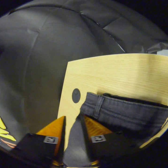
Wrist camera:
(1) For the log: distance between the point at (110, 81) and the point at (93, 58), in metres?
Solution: Around 0.102 m, point to point.
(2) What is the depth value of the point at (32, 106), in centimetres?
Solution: Estimated at 26.7 cm.
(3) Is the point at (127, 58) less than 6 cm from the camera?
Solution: No
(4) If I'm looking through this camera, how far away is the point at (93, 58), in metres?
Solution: I'd say 0.214 m.
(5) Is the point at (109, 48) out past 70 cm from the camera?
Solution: No
